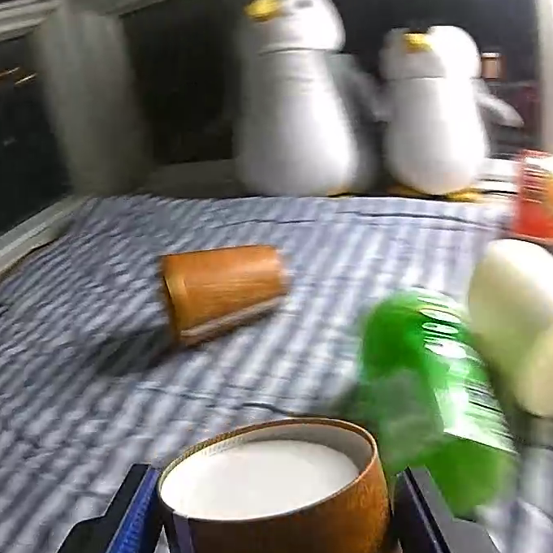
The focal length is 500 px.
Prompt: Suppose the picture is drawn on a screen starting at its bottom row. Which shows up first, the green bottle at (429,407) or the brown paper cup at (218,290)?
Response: The green bottle

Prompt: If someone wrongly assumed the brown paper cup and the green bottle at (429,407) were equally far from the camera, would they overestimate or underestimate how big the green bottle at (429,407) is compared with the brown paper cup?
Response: Overestimate

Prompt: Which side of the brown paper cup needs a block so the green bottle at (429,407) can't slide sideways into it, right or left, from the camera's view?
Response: Right

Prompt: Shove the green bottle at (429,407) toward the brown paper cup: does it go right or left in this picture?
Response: Left

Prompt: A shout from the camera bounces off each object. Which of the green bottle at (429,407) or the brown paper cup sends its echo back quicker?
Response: The green bottle

